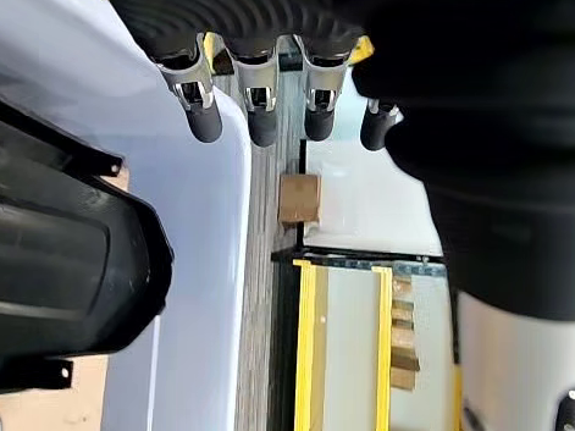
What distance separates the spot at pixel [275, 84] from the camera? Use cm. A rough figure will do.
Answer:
Roughly 15 cm.
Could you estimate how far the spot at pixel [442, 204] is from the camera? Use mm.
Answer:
Roughly 61 mm.
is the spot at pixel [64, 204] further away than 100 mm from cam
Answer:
Yes.
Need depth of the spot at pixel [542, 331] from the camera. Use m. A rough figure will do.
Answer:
Roughly 0.06 m.
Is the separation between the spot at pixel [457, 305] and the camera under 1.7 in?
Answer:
No.
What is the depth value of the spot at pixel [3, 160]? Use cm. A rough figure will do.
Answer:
Roughly 21 cm.
